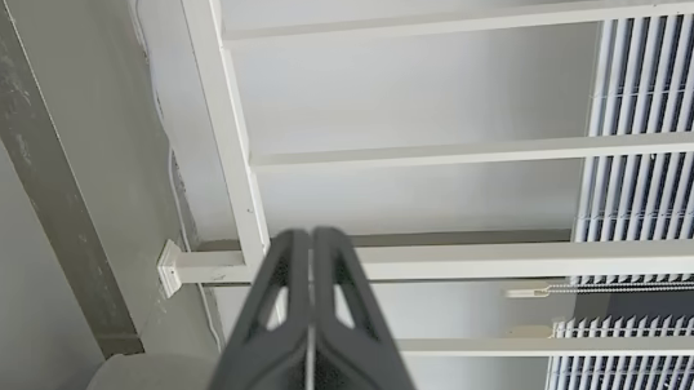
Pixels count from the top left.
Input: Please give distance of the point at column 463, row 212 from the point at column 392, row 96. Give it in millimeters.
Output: around 249 millimeters
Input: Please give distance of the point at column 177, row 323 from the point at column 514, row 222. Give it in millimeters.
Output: around 618 millimeters
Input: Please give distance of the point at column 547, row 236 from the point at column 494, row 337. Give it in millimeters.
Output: around 217 millimeters
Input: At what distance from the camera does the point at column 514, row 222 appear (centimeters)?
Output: around 115.7 centimeters
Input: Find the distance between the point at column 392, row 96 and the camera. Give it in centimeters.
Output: around 108.3 centimeters
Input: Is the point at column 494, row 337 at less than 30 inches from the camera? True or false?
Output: false
